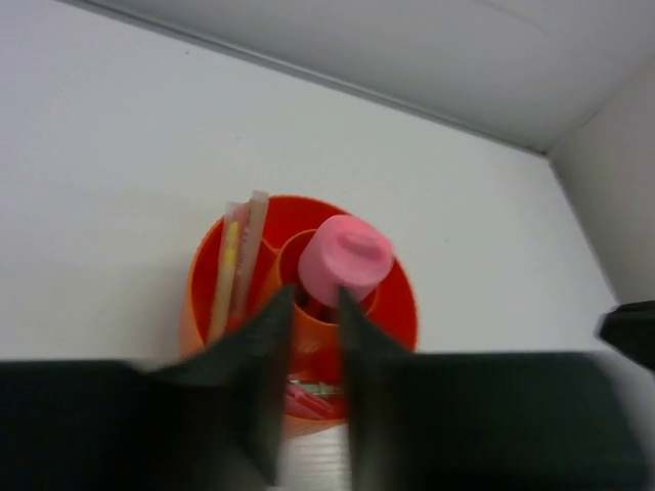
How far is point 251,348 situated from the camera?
0.088 meters

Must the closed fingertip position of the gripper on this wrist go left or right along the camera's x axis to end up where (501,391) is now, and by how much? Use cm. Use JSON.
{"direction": "right", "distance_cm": 2.0}

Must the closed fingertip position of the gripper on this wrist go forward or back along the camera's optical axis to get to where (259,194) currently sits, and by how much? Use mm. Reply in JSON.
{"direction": "forward", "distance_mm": 95}

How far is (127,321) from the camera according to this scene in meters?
0.283

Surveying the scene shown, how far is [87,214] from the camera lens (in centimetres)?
31.4

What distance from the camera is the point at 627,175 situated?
2.050 feet

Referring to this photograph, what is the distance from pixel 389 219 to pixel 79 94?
0.331 meters

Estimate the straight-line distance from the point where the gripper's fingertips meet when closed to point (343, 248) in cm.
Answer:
5.3

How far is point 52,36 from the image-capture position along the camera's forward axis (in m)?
0.396

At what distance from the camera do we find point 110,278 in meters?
0.295

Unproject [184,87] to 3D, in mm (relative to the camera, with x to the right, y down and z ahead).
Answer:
(-159, -172, 432)

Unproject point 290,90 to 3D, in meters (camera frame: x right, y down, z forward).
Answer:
(-0.052, -0.195, 0.503)

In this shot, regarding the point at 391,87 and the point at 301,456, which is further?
the point at 391,87

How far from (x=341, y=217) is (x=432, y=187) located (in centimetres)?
33.7

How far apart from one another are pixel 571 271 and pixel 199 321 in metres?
0.502

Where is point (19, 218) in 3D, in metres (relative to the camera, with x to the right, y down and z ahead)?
(-0.229, -0.020, 0.292)

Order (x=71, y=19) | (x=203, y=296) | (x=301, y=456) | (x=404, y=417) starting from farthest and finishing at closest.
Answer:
(x=71, y=19), (x=301, y=456), (x=203, y=296), (x=404, y=417)

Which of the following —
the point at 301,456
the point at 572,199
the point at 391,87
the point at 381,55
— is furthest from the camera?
the point at 572,199

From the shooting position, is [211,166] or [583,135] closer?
[211,166]

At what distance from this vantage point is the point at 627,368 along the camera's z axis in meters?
0.474

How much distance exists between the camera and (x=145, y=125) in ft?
1.259

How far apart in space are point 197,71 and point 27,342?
13.02 inches

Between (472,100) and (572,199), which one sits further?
(572,199)

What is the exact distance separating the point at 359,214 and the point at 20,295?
0.300 meters

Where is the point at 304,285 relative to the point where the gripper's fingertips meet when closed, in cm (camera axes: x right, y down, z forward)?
(-0.8, 0.3, 6.4)

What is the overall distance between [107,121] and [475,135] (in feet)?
1.689

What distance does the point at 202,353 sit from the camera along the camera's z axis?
3.42 inches
